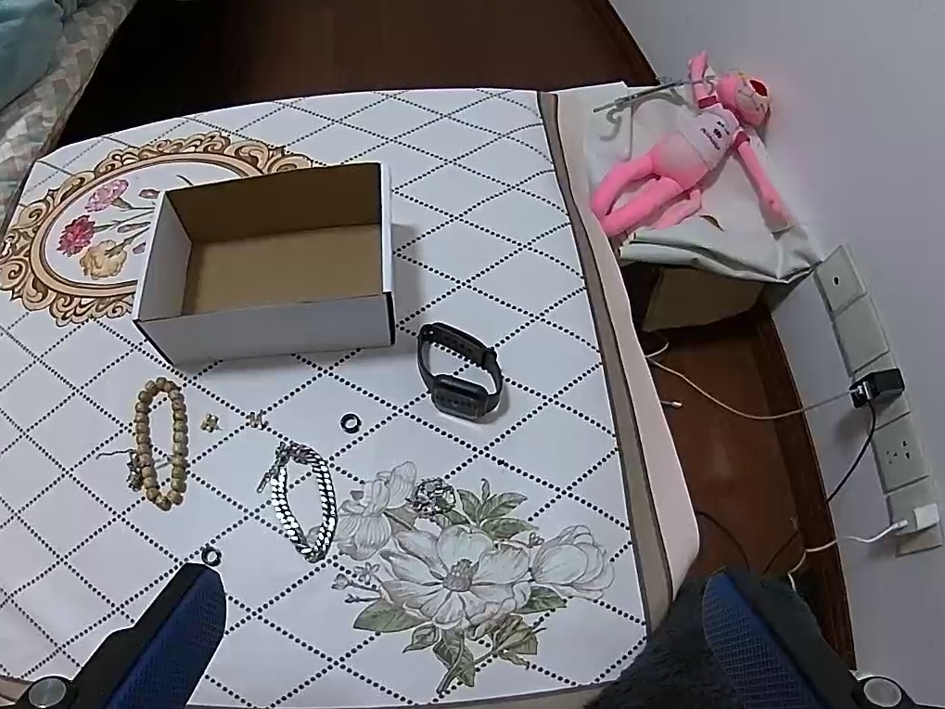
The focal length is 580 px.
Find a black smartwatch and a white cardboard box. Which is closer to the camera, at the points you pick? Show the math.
Black smartwatch: pixel (455, 396), depth ≈ 37.4 cm
White cardboard box: pixel (274, 262), depth ≈ 43.2 cm
Compare the depths: 37.4 < 43.2
Answer: black smartwatch
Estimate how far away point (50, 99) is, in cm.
52.8
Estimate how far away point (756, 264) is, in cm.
75.2
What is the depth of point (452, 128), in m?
0.50
